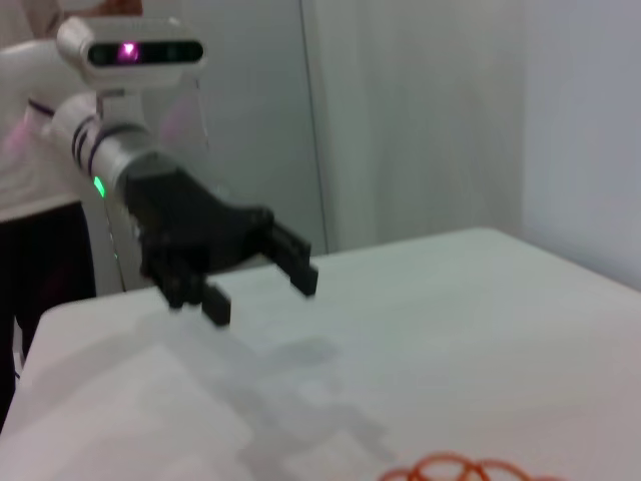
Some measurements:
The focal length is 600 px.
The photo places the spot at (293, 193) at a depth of 153.5 cm.
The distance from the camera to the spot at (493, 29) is 79.8 cm.
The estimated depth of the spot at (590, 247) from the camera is 70.9 cm.
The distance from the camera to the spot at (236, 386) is 50.9 cm.
